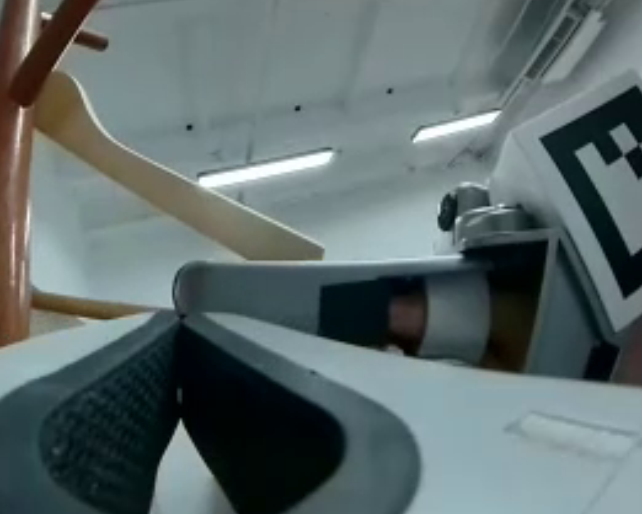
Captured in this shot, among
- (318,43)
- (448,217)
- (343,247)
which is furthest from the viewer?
(343,247)

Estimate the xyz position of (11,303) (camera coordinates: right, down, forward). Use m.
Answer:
(-0.106, 0.025, 0.106)

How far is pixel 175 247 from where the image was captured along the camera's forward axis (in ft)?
12.10

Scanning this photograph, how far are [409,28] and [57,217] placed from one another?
3.42m

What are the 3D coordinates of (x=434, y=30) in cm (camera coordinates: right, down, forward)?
(116.6, -192.4, 311.8)

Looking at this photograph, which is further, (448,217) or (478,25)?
(478,25)

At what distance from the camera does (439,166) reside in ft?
16.86

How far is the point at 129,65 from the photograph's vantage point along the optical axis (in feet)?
6.71

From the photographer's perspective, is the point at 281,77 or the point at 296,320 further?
the point at 281,77

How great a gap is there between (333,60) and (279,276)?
10.603 ft

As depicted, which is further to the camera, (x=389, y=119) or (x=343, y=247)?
(x=343, y=247)

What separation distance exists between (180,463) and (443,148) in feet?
14.76

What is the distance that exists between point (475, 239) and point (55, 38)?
207 millimetres

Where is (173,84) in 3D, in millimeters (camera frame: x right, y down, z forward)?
(-1043, -1265, 2400)

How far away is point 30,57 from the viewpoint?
0.12 metres

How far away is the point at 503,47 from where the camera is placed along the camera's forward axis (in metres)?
3.76

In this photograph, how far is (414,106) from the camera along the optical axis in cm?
381.3

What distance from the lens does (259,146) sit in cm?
321.2

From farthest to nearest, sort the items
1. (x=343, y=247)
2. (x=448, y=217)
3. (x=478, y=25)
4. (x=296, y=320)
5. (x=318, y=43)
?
(x=343, y=247)
(x=478, y=25)
(x=318, y=43)
(x=448, y=217)
(x=296, y=320)

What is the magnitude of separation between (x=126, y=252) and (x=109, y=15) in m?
2.52

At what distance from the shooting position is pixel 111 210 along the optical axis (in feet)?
10.79

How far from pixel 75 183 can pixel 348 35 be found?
8.724 feet

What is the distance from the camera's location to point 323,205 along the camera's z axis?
4.39m
